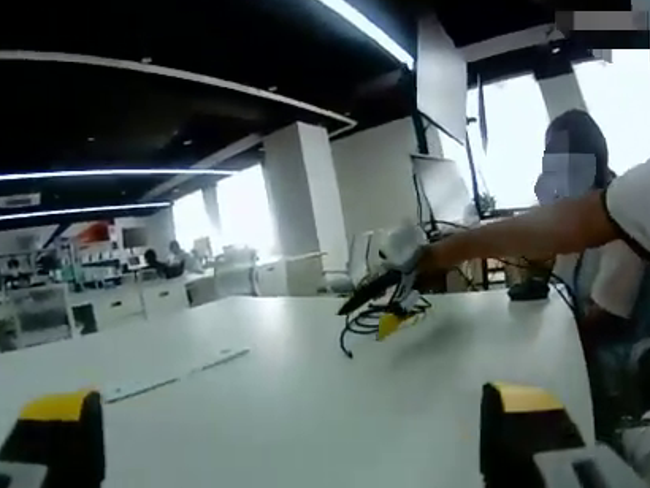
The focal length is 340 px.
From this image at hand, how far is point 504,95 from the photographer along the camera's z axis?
4206mm

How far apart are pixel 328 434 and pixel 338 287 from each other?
10.425ft

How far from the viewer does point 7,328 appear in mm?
1444

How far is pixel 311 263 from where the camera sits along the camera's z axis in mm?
4081

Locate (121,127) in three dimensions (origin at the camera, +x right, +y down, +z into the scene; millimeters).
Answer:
(-2620, -1536, 3584)

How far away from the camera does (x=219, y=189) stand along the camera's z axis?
246.90 inches

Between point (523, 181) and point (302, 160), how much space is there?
332.6cm

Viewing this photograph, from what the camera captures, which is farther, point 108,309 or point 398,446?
point 108,309

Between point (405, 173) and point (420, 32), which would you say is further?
point (405, 173)

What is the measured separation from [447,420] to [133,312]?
7.939ft

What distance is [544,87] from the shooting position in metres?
3.834

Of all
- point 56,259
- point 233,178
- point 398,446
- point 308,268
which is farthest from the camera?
point 233,178

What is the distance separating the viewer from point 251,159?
5.947 meters

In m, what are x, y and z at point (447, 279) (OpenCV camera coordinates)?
(0.445, 0.128, 1.147)

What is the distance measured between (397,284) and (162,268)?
327.0 cm

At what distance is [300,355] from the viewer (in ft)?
1.871

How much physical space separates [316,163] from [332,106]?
2.988 ft

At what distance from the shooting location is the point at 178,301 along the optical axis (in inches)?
97.60

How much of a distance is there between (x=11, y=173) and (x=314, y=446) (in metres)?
5.566

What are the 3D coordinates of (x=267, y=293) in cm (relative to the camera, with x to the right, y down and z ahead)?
(-58.6, 51.2, 336.1)

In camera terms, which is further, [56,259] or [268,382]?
[56,259]

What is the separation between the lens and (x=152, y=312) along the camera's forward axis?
2.276 meters

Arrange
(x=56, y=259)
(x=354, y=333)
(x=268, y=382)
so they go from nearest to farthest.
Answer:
(x=268, y=382) → (x=354, y=333) → (x=56, y=259)
